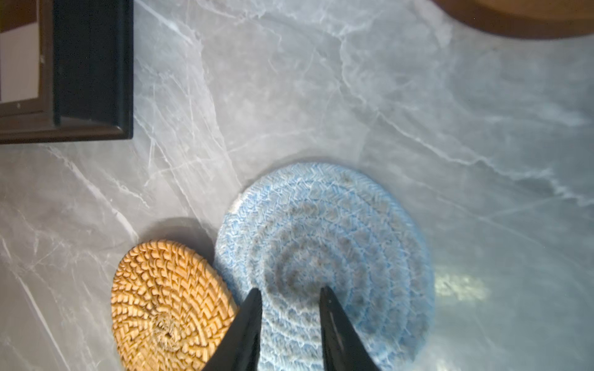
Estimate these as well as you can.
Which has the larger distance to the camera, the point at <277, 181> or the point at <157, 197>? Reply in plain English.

The point at <157, 197>, by depth.

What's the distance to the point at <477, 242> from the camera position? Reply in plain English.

About 0.083 m.

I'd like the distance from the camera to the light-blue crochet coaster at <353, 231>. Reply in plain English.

It's 0.093 m away.

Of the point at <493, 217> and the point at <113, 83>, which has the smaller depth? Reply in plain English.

The point at <493, 217> is nearer the lens.

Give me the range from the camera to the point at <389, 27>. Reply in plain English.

Close to 0.090 m.

